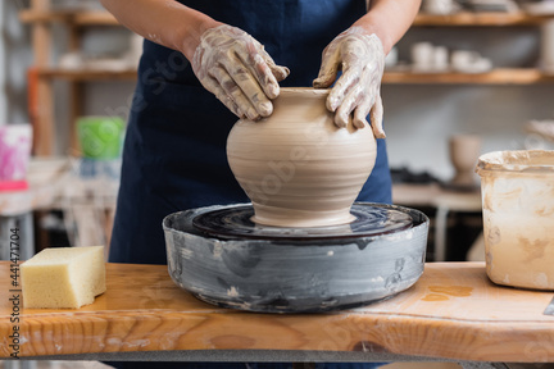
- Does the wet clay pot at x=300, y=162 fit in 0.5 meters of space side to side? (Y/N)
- Y
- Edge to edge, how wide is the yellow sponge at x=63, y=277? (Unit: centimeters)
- 10.6 centimeters wide.
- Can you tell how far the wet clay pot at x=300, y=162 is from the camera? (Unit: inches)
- Looks like 52.8 inches.
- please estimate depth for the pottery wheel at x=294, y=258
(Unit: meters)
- I'd say 1.244 meters.
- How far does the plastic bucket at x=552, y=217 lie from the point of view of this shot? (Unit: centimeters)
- Roughly 134.9 centimeters from the viewpoint.
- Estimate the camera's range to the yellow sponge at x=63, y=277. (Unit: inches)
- Estimated at 50.9 inches.
